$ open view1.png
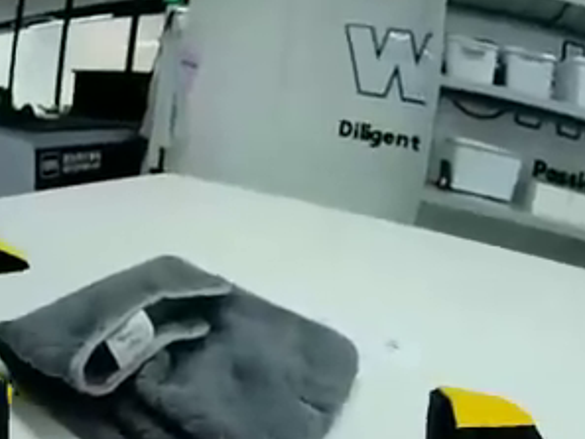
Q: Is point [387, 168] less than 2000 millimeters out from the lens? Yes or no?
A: no
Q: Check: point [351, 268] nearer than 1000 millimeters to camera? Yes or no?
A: yes
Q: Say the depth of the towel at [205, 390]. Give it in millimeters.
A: ~230 millimeters
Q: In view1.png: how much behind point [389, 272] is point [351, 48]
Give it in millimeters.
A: ~1884 millimeters
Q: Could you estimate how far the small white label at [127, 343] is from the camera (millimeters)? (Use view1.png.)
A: ~224 millimeters
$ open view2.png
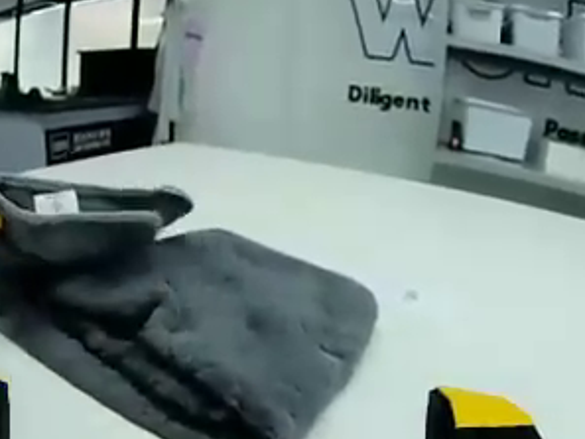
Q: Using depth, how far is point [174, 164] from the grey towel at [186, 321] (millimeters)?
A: ~693 millimeters
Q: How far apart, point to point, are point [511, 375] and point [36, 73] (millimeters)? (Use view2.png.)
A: ~5112 millimeters
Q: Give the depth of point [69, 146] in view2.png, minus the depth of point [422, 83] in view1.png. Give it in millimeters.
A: -345 millimeters
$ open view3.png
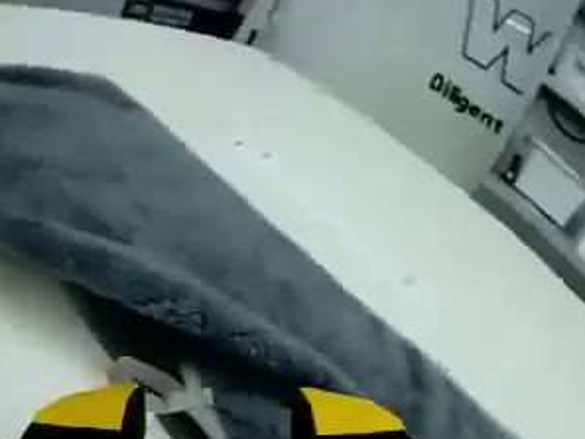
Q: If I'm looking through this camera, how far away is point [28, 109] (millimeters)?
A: ~277 millimeters
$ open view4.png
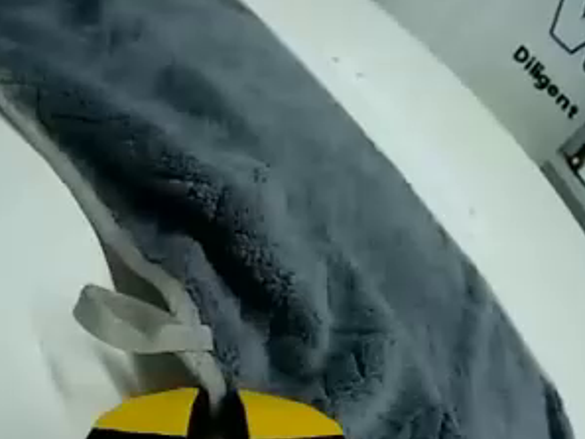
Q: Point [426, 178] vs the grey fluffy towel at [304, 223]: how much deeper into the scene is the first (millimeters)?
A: ~153 millimeters
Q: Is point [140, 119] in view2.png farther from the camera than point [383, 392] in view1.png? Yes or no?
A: yes
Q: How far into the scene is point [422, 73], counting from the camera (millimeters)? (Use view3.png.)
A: ~2422 millimeters
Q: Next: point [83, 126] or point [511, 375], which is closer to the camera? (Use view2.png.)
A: point [511, 375]
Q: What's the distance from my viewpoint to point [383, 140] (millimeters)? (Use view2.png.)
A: ~2592 millimeters
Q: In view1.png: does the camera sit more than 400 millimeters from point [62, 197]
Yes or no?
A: yes
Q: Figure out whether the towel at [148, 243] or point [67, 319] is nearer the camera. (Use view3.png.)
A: point [67, 319]
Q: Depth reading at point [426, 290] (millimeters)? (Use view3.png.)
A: ~391 millimeters
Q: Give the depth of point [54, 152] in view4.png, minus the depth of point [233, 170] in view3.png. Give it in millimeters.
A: -218 millimeters
